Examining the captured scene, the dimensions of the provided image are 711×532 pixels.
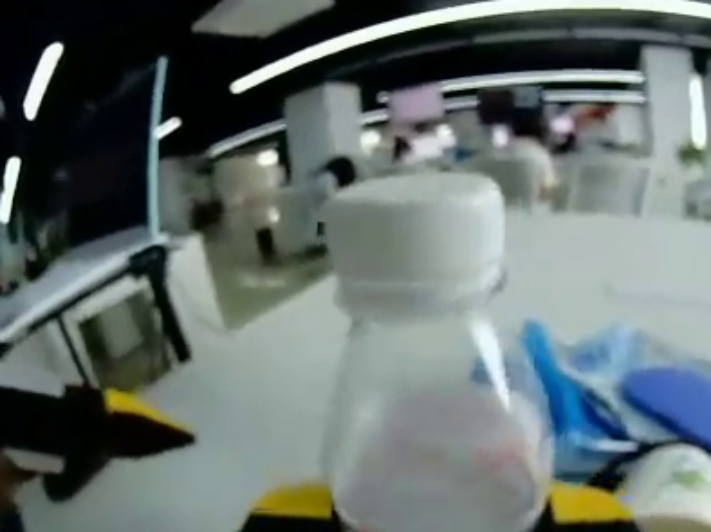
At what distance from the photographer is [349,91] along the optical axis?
5430 mm

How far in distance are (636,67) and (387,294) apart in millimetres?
6292

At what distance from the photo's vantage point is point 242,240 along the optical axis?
18.019 ft

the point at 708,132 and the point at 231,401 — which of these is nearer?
the point at 231,401

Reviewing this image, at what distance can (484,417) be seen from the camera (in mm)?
63

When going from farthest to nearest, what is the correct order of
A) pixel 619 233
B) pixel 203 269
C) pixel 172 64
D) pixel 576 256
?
pixel 172 64, pixel 203 269, pixel 619 233, pixel 576 256

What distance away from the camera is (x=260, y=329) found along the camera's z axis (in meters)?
0.494

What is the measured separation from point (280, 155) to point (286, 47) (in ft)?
6.087

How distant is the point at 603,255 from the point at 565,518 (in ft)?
1.992

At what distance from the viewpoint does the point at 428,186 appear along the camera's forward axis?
2.51 inches

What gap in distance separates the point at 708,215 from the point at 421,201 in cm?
333.4

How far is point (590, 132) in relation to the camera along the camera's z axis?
4586 millimetres

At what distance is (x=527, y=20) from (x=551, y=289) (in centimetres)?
503.3

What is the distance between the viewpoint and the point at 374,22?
365.3 cm

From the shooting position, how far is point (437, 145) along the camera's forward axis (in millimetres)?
3395

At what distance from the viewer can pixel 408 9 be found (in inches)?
136.20

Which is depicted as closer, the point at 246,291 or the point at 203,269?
the point at 203,269

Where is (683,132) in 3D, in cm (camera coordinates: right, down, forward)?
(422.9, -204.6, 356.7)

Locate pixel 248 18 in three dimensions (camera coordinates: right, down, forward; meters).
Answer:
(-1.055, -2.178, 2.794)

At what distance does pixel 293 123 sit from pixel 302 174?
2.690ft

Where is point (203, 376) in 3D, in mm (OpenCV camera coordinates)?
(-175, 115, 395)

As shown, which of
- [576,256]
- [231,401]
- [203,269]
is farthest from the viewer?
[203,269]

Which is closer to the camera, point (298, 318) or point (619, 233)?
point (298, 318)
